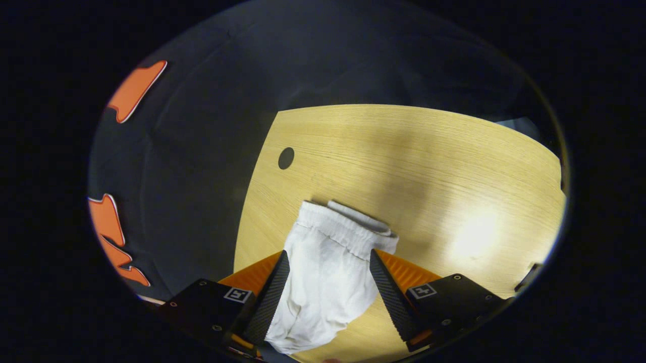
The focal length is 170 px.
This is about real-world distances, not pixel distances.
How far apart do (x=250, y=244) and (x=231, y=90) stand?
0.510m

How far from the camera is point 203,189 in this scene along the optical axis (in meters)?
0.377

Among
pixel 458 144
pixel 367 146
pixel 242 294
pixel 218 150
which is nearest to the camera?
pixel 242 294

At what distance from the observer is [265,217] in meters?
0.392

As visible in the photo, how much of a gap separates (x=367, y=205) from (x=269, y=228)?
10.16 inches

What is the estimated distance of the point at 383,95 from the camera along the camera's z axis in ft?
1.512

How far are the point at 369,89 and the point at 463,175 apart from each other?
47.8cm

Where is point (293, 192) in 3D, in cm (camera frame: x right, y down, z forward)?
(-6.3, 1.7, 33.5)

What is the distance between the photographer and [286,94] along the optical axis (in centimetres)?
44.9

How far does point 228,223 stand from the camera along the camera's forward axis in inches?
19.12

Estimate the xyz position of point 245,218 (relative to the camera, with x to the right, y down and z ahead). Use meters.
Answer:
(-0.253, 0.120, 0.468)

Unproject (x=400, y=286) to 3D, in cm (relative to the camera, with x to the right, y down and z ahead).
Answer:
(4.8, 7.2, 7.5)

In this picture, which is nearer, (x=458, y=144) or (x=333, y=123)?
(x=458, y=144)

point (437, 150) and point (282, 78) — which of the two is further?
point (282, 78)

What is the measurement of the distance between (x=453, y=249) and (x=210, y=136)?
55.8 centimetres

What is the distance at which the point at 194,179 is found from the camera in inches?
13.44

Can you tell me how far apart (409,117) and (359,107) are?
105 mm

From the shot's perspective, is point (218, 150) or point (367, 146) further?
point (218, 150)

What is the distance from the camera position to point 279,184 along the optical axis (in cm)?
37.5

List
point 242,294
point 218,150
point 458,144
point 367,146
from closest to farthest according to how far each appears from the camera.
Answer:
point 242,294 < point 458,144 < point 367,146 < point 218,150

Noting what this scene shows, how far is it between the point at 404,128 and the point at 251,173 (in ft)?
1.525

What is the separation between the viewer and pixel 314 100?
0.474 m

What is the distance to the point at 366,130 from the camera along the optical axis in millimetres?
253
